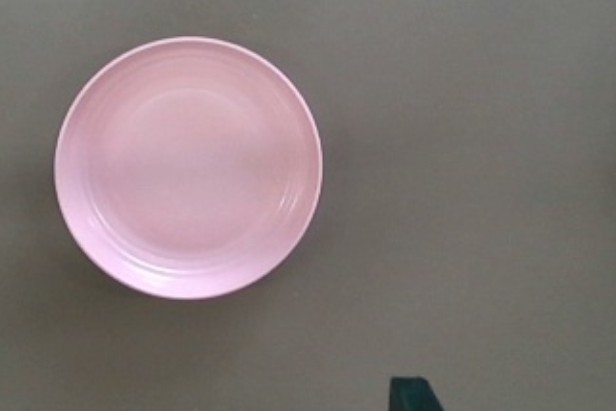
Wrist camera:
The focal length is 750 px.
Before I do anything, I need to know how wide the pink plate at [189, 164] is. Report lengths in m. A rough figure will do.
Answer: Approx. 0.20 metres
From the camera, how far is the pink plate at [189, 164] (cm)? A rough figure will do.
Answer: Approx. 57 centimetres
